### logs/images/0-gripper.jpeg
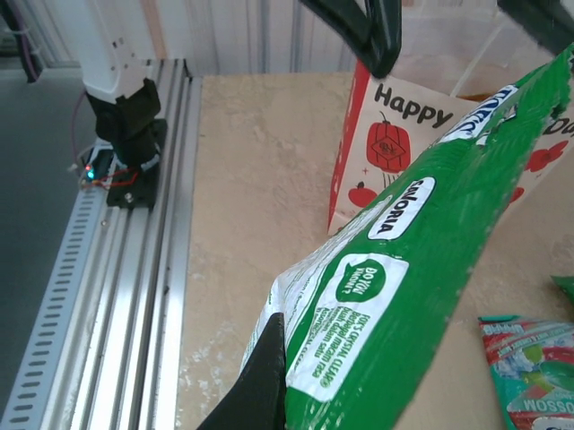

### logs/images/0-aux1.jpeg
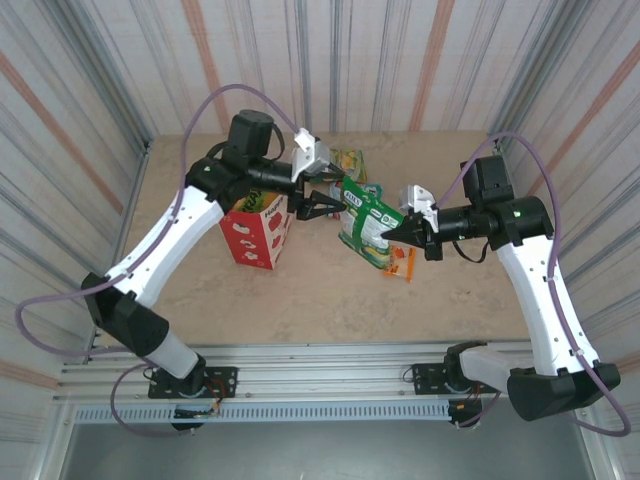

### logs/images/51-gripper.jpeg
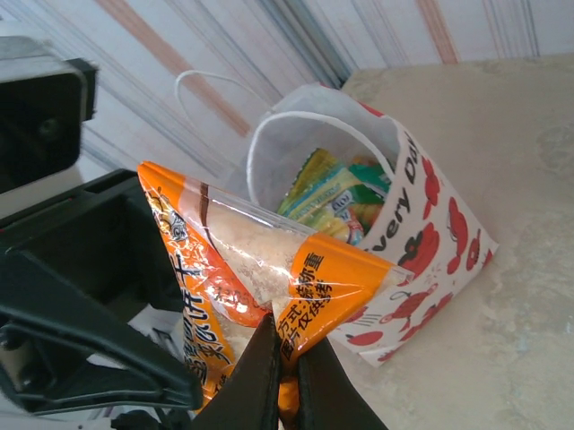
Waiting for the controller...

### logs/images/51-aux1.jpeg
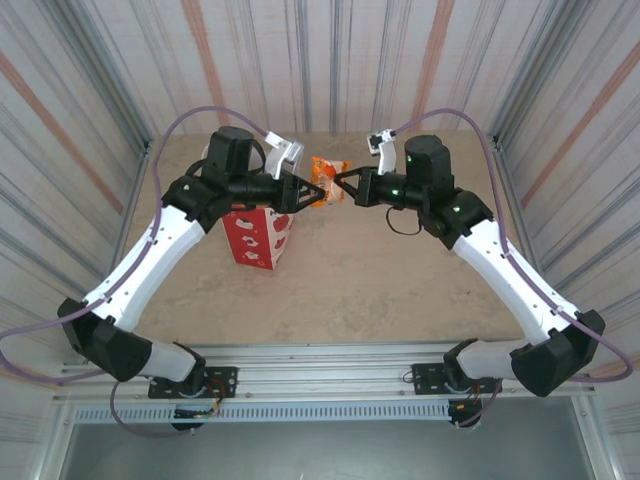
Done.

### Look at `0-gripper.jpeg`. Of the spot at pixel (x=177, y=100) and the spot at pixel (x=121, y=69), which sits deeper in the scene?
the spot at pixel (x=177, y=100)

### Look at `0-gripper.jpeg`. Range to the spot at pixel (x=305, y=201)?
546 mm

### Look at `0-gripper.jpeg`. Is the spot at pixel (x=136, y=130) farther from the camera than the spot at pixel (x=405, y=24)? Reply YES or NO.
YES

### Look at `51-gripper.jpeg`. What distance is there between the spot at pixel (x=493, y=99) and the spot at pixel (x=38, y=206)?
594 mm

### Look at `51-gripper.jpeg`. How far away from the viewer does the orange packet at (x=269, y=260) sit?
84 mm

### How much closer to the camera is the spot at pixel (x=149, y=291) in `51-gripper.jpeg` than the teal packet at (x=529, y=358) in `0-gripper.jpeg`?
207 mm

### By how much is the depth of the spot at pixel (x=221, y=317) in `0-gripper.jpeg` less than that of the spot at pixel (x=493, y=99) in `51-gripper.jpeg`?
97 mm

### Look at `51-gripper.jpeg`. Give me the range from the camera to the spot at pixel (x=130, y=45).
611 mm

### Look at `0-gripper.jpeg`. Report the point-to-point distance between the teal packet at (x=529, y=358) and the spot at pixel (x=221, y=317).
351 mm

